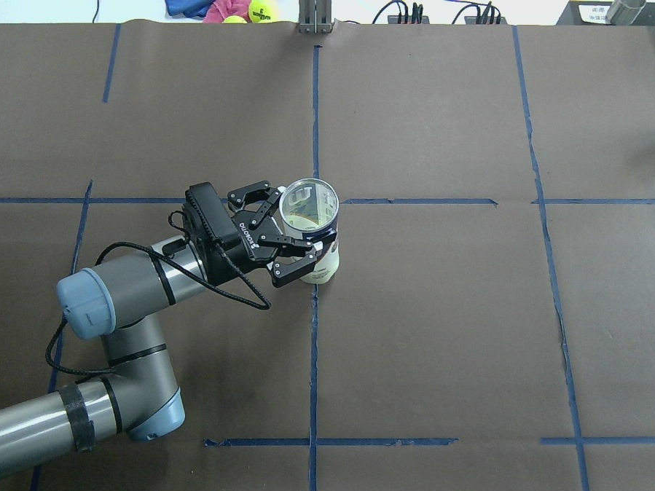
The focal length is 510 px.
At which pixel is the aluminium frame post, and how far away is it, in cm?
(314, 15), 98.9 cm
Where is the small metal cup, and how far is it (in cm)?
(620, 12), 107.8 cm
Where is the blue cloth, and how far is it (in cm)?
(191, 9), 117.4 cm
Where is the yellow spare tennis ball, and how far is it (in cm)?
(259, 11), 112.0 cm
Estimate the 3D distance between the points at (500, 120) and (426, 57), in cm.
19.8
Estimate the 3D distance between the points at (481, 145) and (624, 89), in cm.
31.6
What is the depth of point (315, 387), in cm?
78.3
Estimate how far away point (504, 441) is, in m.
0.758
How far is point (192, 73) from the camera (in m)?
0.988
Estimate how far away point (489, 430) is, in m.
0.763
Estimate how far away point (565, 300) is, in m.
0.833
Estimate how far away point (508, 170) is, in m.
0.927
